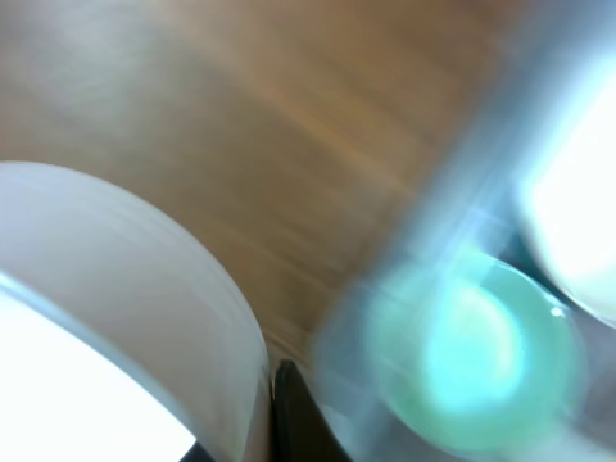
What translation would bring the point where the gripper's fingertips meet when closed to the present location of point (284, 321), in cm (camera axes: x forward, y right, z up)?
(22.1, -1.0, -3.5)

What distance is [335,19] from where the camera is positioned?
0.29m

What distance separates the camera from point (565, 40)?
328mm

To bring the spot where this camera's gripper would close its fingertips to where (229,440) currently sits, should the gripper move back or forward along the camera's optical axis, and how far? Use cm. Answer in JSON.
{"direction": "back", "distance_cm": 3.6}

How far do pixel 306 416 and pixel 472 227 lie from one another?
0.980 feet

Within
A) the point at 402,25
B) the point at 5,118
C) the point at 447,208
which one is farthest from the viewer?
the point at 447,208

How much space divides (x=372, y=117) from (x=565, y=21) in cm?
16.4

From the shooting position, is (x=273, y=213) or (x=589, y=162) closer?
(x=273, y=213)

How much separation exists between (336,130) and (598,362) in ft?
0.99

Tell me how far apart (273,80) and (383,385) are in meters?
0.25

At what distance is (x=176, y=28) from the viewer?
27.4 centimetres

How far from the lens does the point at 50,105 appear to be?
0.866 feet

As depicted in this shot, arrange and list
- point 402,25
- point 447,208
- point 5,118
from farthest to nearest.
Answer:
point 447,208
point 402,25
point 5,118

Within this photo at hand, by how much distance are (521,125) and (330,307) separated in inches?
7.95

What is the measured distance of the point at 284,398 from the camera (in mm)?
72

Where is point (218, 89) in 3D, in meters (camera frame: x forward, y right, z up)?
(0.284, -0.062, 0.098)

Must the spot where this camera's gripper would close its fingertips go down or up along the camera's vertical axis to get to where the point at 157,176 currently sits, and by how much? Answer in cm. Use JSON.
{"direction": "up", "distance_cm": 7.2}

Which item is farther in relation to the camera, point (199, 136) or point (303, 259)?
point (303, 259)

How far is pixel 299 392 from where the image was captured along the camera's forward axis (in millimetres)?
76

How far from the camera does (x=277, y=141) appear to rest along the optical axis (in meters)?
0.30

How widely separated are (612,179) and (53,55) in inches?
16.67

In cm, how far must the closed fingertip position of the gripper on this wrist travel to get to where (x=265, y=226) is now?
21.3

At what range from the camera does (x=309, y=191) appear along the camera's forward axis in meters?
0.31

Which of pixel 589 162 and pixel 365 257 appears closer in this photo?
pixel 365 257

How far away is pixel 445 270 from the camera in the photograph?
33.5cm

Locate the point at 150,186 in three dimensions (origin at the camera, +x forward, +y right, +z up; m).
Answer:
(0.283, -0.110, 0.031)

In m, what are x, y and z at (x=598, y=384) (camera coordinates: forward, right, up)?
(0.378, 0.250, -0.133)
